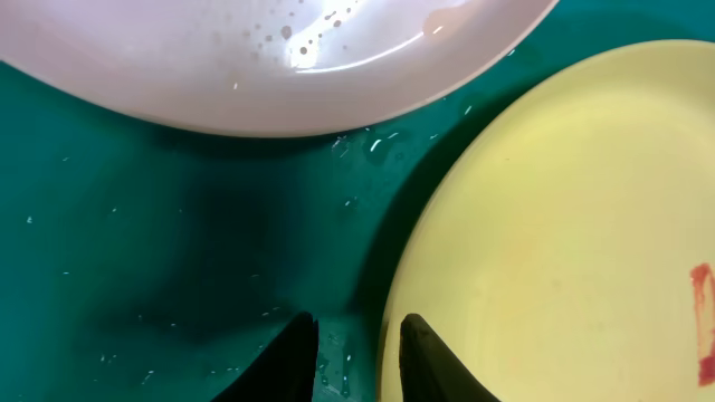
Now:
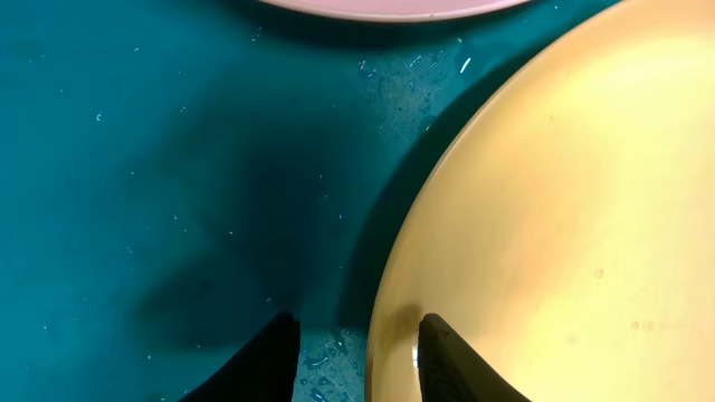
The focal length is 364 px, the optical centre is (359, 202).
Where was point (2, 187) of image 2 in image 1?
out of view
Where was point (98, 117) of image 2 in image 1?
[28, 224]
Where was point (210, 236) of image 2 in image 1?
[149, 323]
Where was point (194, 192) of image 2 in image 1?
[131, 284]
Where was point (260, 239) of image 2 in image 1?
[198, 321]
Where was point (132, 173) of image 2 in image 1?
[66, 273]
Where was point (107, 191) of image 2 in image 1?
[41, 293]
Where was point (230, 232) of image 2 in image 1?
[168, 318]
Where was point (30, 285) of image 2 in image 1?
out of view
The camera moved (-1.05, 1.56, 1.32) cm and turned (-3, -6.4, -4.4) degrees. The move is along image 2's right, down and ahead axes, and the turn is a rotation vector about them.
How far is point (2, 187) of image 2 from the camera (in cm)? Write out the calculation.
Match in image 1: out of view, so can't triangulate
Depth by eye ≈ 8.9 cm
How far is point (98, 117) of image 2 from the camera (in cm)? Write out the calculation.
Match in image 1: (28, 224)
Lens distortion: small
With the camera's turn undone = (28, 224) rotated by (3, 6.4, 4.4) degrees = (96, 182)
Disparity in y = 182 - 117 = 65 px
Pixels from centre = 182 - 202 = -20 px
Depth = (focal length * move down - pixels from centre * move ahead) / disparity = (364 * 1.56 - (-20) * 1.32) / 65 = (567.84 - (-26.4)) / 65 = 594.24 / 65 = 9.1 cm
